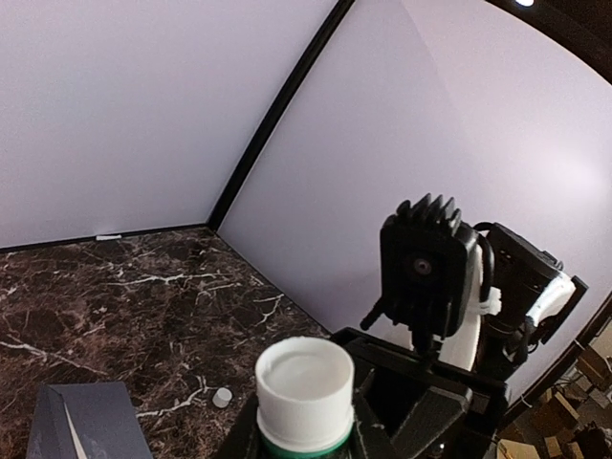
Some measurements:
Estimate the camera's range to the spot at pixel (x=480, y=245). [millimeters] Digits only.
120
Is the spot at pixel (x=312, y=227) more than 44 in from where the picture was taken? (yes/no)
No.
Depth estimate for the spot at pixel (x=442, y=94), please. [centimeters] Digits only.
69.1
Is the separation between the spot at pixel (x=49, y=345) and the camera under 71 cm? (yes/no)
Yes.
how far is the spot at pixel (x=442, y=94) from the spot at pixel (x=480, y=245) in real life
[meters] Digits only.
0.715
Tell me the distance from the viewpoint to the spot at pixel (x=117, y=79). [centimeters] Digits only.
45.5
